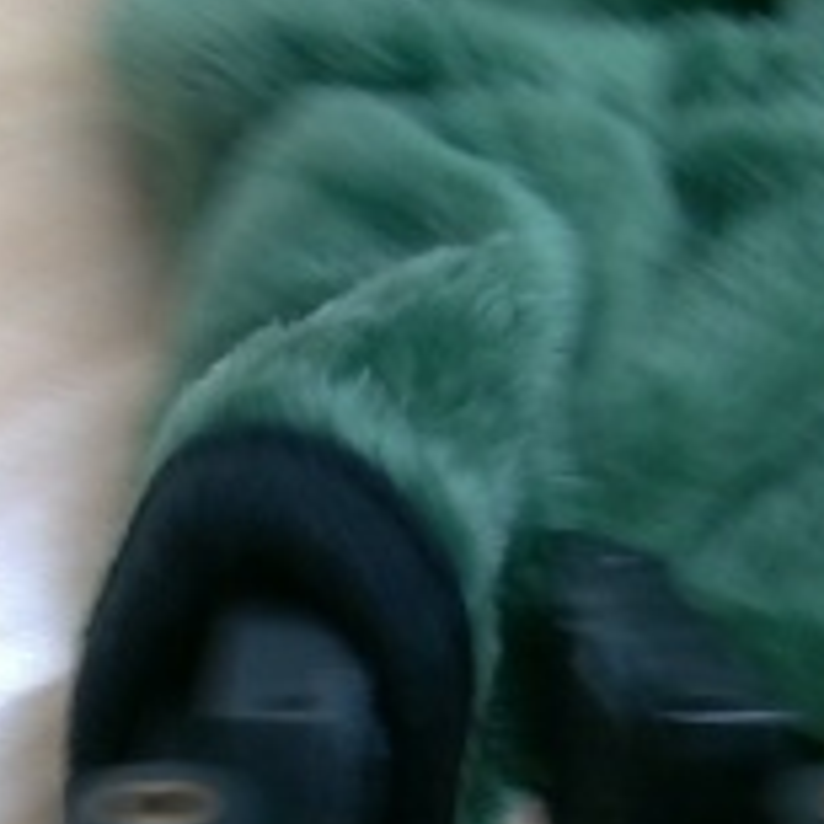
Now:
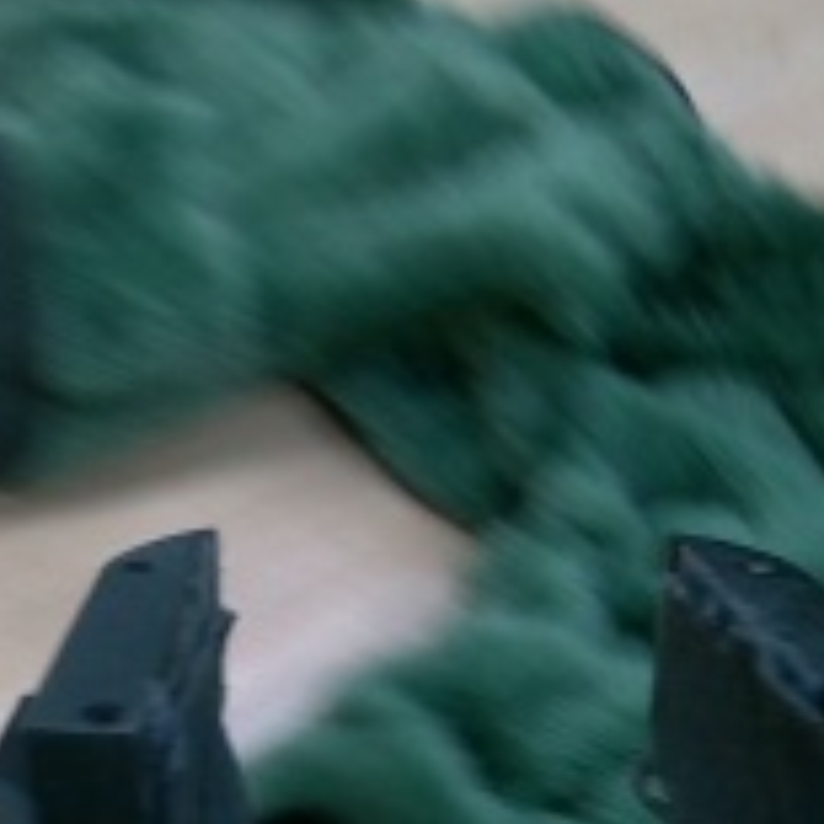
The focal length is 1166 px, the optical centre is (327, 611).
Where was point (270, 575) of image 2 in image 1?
hidden
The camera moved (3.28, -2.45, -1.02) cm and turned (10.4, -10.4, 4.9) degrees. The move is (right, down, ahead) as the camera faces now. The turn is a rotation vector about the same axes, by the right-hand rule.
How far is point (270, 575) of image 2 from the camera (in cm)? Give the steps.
Match in image 1: hidden, so can't triangulate
Estimated depth ≈ 17.9 cm
